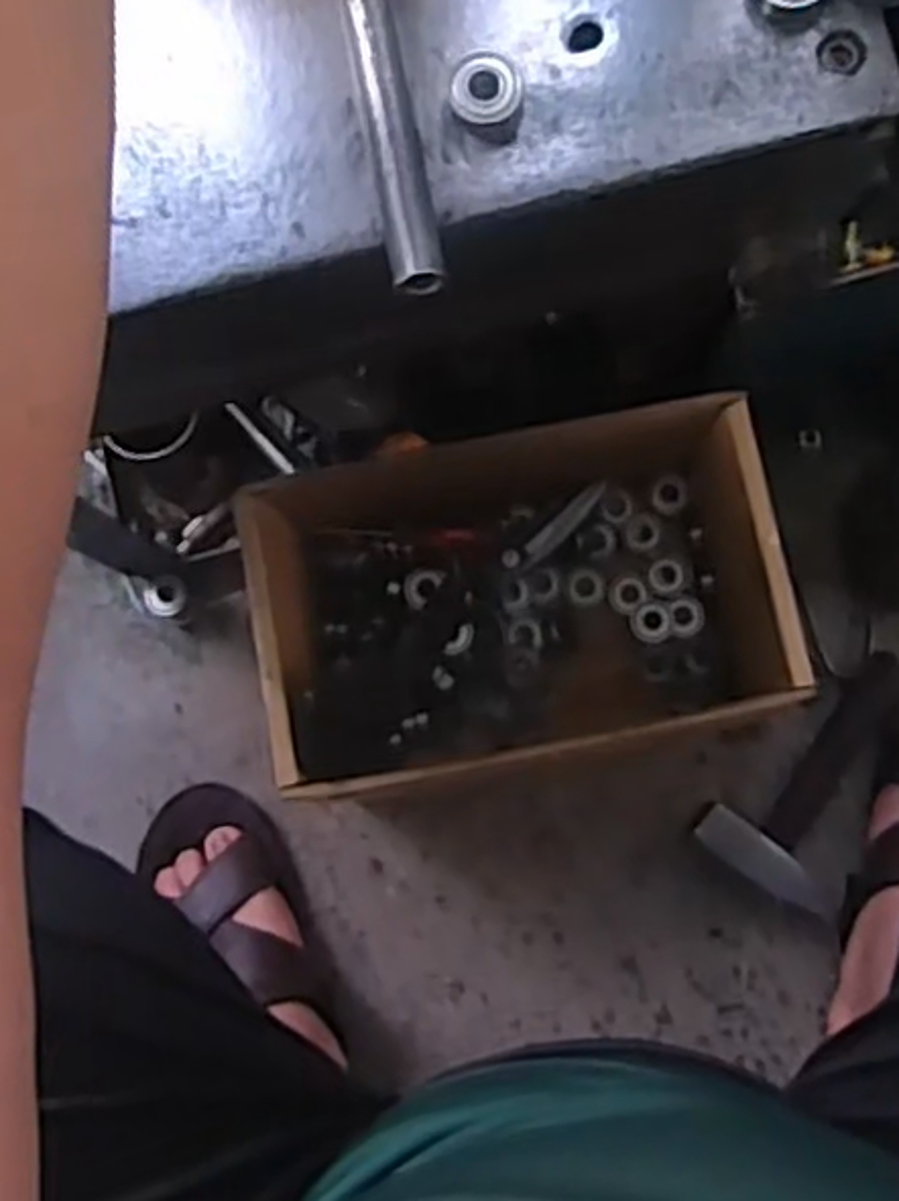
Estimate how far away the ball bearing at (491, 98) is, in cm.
47.6
